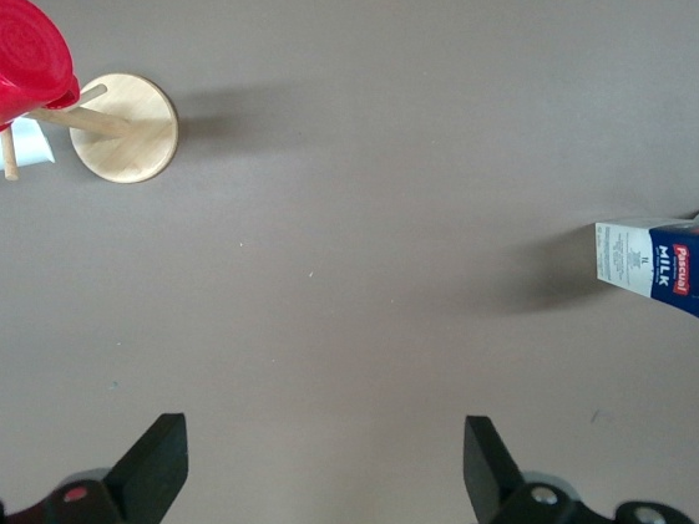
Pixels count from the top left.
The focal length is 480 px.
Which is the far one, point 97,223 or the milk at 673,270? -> point 97,223
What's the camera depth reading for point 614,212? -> 57.6 centimetres
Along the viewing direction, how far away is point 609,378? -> 60.8 centimetres
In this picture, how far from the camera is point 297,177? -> 57.9 centimetres
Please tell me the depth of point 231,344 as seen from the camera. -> 61.3 centimetres
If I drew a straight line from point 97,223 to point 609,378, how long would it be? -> 67.1 centimetres
